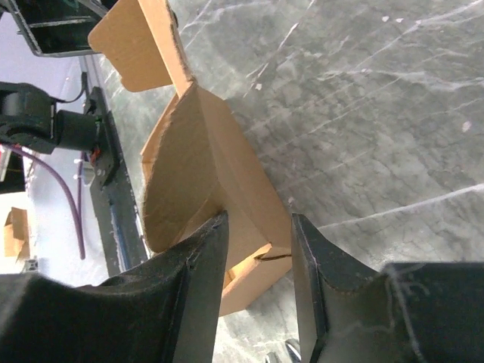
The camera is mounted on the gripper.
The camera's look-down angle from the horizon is 41 degrees.
